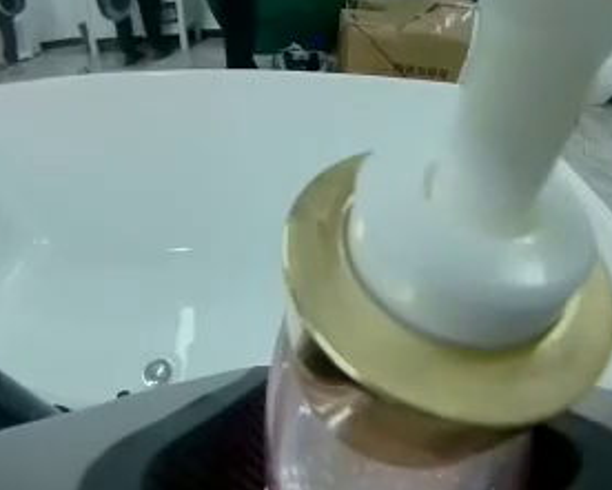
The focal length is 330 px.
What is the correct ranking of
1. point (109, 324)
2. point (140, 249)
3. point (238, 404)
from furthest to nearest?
point (140, 249) → point (109, 324) → point (238, 404)

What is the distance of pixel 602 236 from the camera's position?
0.34 m

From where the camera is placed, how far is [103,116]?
697mm

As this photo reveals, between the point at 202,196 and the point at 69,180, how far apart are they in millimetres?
362

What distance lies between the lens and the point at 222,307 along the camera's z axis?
0.82 m

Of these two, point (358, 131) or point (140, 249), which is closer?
point (358, 131)

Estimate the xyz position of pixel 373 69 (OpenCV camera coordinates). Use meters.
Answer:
(0.394, -1.067, 1.836)

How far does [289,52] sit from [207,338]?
2.03m

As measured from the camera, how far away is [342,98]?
67.4 centimetres

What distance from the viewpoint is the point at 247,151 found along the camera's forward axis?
2.450 ft

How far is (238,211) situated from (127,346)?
1.353 ft

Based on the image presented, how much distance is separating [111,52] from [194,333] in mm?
3057

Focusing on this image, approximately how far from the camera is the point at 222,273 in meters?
0.88

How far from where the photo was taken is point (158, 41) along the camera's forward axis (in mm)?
2379

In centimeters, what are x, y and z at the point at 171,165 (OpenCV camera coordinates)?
(-32.0, -18.3, 76.4)

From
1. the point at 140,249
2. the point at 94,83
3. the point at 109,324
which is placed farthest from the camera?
the point at 140,249

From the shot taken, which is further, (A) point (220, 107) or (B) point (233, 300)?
(B) point (233, 300)

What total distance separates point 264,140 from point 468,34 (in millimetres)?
1659

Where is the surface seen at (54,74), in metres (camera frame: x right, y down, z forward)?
(-2.122, -1.323, 2.267)

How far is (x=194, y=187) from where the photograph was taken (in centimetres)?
79.6

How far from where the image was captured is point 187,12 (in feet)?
8.03

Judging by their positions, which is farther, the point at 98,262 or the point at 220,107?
the point at 98,262

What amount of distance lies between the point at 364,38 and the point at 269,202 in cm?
146.6
